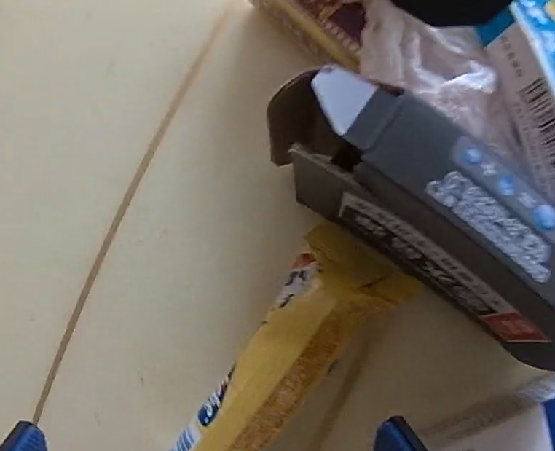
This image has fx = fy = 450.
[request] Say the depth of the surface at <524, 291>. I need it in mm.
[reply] 92 mm
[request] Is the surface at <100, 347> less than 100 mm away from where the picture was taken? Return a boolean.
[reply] False
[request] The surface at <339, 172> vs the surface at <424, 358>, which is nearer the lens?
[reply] The surface at <339, 172>
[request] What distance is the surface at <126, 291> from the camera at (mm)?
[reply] 153 mm
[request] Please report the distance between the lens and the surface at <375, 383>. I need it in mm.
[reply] 139 mm
